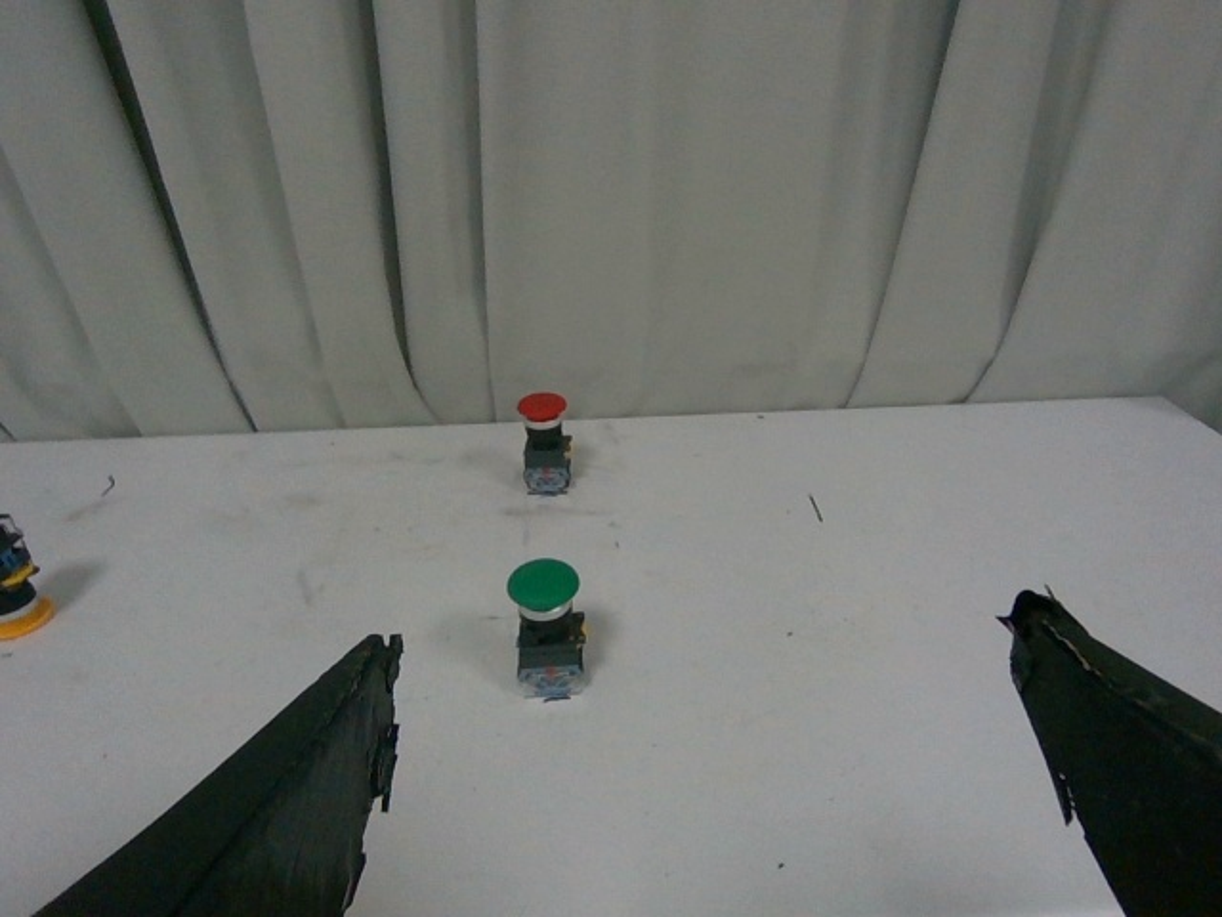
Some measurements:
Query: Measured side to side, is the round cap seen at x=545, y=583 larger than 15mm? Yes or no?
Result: yes
